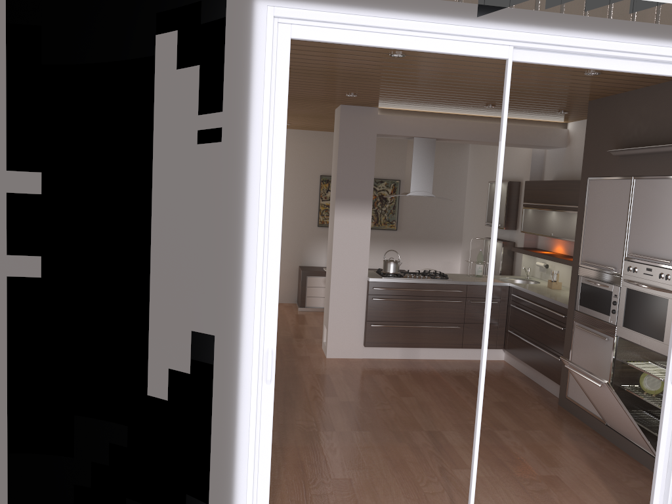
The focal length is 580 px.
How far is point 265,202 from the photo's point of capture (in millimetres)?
2625

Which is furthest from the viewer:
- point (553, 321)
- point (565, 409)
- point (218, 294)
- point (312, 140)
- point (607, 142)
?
point (312, 140)

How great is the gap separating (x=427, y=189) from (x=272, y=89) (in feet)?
13.0

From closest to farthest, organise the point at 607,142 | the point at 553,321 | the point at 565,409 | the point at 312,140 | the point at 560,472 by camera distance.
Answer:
the point at 560,472, the point at 607,142, the point at 565,409, the point at 553,321, the point at 312,140

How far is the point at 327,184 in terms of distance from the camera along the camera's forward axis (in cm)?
904

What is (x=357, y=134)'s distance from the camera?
6.09 meters

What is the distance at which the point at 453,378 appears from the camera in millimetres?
5850

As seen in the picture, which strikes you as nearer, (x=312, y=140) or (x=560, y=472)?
(x=560, y=472)

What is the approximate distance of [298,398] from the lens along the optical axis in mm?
5059

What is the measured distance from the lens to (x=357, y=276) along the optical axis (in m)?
6.27

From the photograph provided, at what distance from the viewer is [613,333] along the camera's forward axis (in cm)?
454

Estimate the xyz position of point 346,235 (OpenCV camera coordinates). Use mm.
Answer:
(108, -178, 6199)

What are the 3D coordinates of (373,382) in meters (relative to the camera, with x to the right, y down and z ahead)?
(0.36, 1.26, 5.61)

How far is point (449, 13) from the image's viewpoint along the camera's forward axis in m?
2.64

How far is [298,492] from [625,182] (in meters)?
3.30

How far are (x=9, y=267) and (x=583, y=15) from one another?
2832 millimetres

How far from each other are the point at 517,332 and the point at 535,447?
2035 mm

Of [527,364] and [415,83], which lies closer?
[415,83]

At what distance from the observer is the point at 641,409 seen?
4604 mm

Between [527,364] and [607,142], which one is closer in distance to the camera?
[607,142]

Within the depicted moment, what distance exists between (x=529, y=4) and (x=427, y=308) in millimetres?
4054

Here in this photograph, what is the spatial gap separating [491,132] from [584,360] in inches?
104

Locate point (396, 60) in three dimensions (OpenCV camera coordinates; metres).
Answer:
(0.40, -1.28, 3.87)
